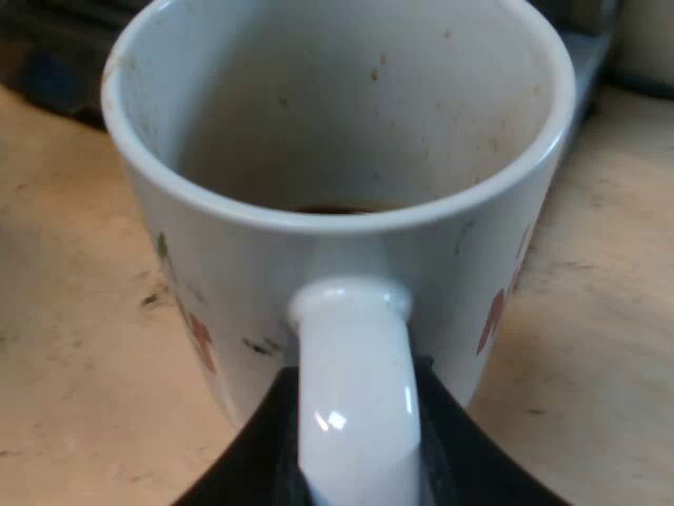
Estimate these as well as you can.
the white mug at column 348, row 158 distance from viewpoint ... 17.7 cm
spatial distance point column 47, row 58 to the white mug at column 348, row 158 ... 24.3 cm
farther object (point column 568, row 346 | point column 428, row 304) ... Point column 568, row 346
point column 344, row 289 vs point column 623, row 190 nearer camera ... Point column 344, row 289
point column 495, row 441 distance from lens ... 26.5 cm
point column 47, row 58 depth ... 34.4 cm
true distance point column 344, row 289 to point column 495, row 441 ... 18.9 cm
